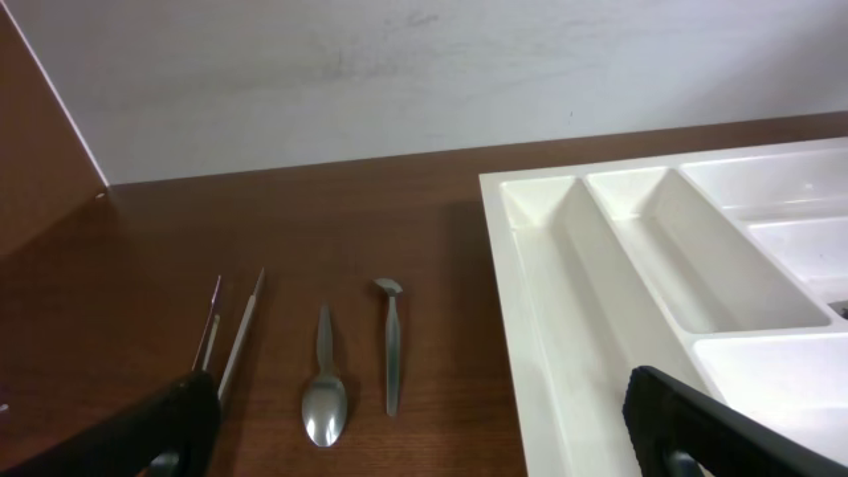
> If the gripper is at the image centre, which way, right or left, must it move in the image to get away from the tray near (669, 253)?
left
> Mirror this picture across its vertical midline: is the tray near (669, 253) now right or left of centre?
left
